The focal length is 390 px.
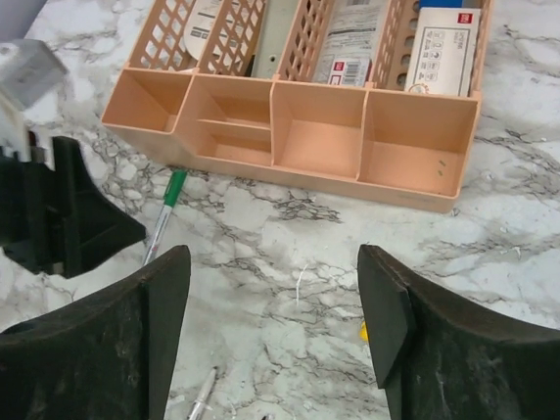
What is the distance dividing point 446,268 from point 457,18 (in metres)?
0.235

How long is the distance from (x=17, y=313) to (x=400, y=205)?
0.429 meters

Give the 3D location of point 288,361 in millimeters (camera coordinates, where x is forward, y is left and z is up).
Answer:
(340, -7, -134)

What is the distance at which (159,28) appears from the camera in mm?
438

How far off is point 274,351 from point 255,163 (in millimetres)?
182

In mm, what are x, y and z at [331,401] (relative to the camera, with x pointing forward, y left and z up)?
(321, -43, -160)

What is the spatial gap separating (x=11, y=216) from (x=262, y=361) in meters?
0.227

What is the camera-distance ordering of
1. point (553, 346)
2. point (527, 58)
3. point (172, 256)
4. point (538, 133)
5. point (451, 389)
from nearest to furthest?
point (553, 346) → point (451, 389) → point (172, 256) → point (538, 133) → point (527, 58)

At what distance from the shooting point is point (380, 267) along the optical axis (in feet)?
0.375

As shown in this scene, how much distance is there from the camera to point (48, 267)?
0.270 meters

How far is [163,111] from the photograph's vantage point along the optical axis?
1.461 feet

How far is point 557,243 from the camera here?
0.309m

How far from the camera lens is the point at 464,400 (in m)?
0.063

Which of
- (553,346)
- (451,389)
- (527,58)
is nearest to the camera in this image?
(553,346)

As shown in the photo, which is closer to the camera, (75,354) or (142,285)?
(75,354)

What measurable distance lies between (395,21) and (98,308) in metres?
0.383

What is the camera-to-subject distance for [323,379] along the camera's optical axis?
1.076ft

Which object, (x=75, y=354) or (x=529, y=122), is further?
(x=529, y=122)

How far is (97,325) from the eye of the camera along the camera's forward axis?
78mm

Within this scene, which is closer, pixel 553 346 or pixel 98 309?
pixel 553 346

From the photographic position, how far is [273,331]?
35.2 centimetres

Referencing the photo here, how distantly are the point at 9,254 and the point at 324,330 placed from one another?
0.253 metres

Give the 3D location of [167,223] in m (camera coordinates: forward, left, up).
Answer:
(0.415, 0.120, -0.015)
